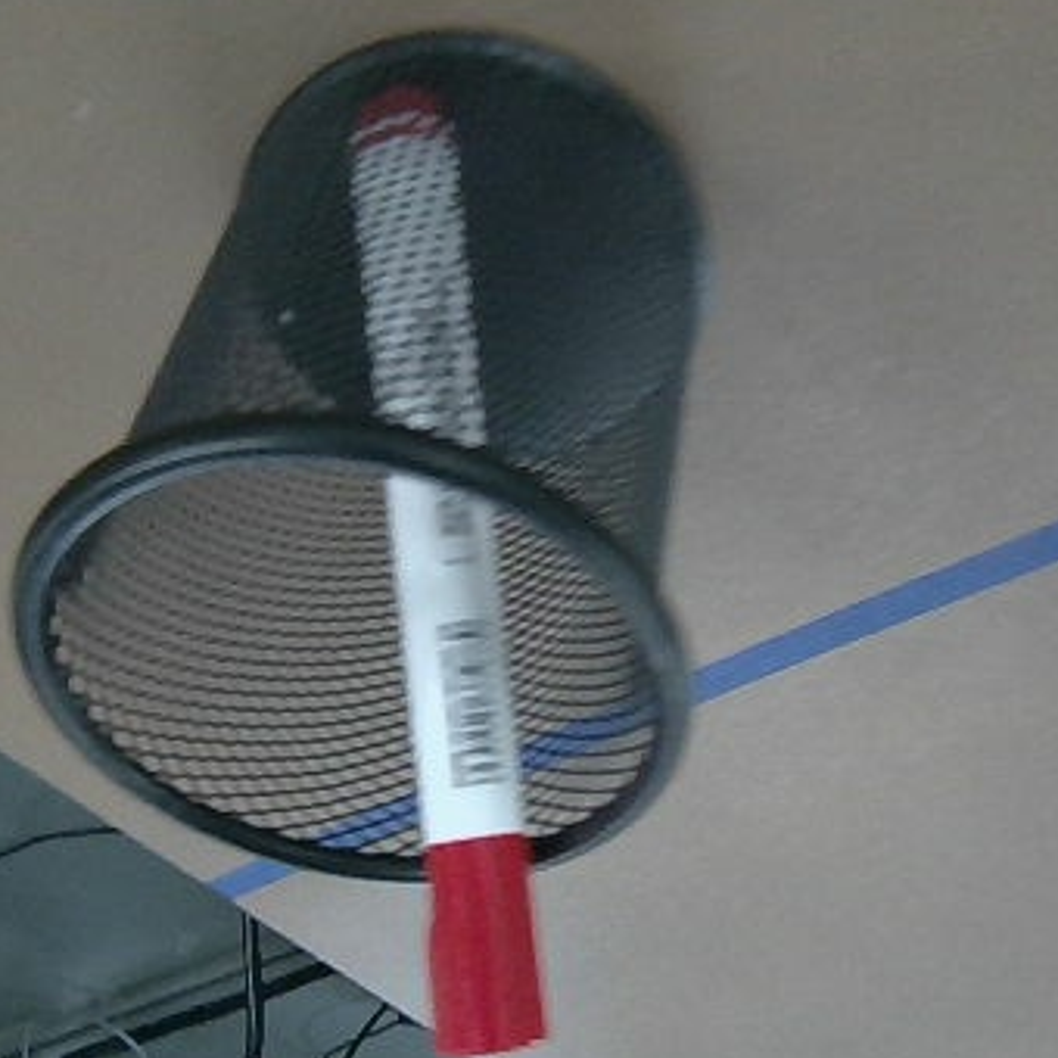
the red cap seen at (483,975) actual length ... 1.2 inches
the red cap seen at (483,975) width (real) ... 0.6 inches
